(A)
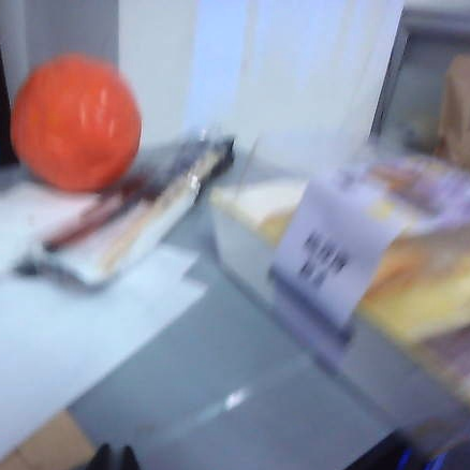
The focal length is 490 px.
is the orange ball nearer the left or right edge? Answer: Left
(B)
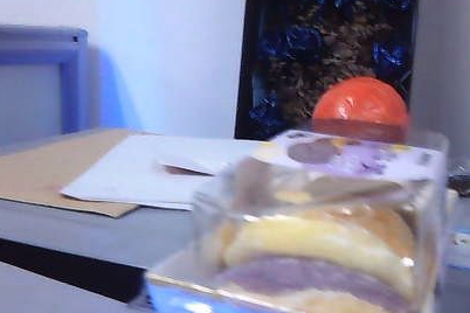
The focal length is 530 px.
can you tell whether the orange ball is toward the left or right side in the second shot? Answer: Right
